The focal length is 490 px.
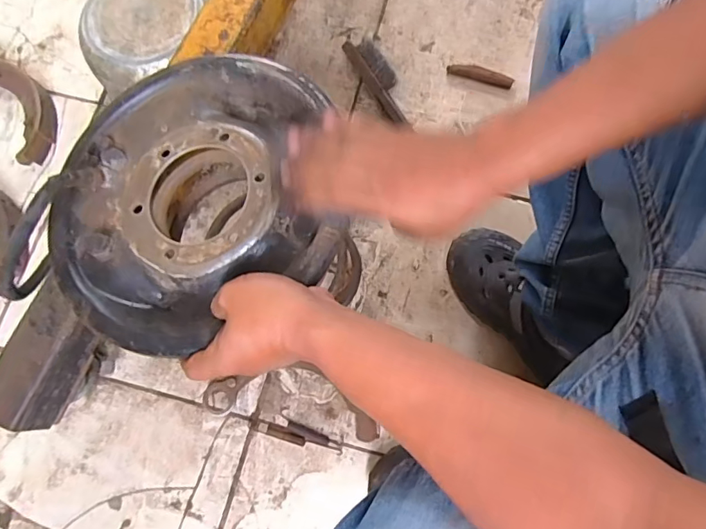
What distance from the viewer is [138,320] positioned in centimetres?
41.1

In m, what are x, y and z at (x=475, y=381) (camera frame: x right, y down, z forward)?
(0.068, 0.065, 0.271)

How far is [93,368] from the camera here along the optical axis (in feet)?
2.057

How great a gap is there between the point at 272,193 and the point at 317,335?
0.152 meters

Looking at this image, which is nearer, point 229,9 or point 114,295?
point 114,295

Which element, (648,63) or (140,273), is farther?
(140,273)

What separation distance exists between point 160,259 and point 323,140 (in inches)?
6.63

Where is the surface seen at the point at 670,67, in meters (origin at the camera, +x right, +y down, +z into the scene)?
(0.188, -0.117, 0.280)

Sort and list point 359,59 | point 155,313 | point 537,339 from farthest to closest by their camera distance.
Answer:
point 359,59
point 537,339
point 155,313

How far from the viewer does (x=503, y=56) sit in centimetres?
79.3

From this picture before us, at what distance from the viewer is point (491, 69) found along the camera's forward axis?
788 millimetres

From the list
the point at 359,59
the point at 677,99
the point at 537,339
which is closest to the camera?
the point at 677,99

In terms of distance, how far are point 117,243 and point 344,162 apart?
211 millimetres

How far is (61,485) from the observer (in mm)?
673

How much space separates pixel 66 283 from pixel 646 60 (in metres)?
0.461

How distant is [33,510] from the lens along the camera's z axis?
0.669m

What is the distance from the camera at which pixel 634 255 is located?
388 mm

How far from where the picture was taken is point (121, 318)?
1.344 ft

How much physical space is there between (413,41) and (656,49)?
597 millimetres

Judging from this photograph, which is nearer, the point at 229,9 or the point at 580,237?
the point at 580,237

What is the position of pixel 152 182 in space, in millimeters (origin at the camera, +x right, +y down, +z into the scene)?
(-176, -73, 448)

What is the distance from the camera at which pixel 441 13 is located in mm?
826

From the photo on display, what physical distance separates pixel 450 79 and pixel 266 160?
1.576 ft
